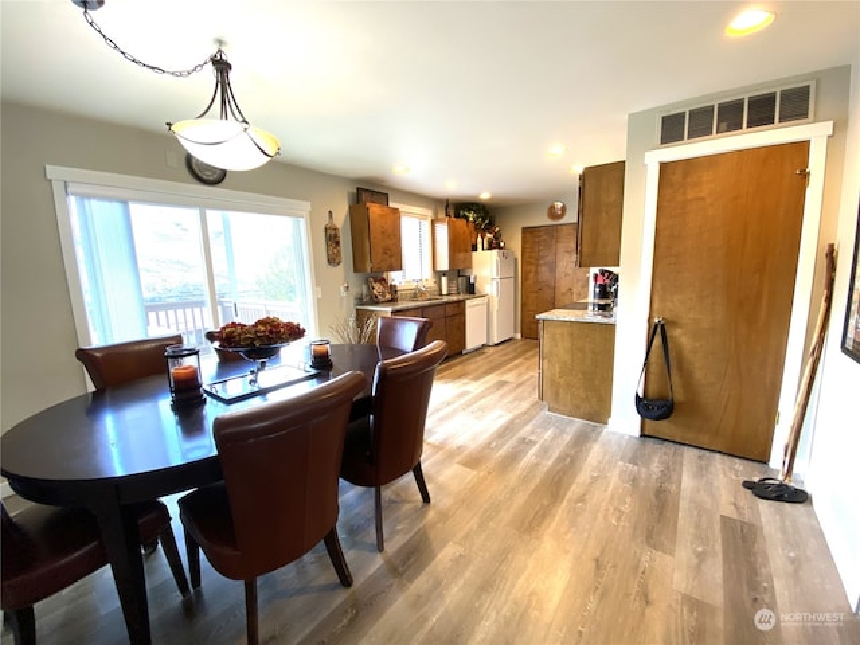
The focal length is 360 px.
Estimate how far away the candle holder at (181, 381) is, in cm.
154.6
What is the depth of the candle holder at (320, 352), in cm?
202.9
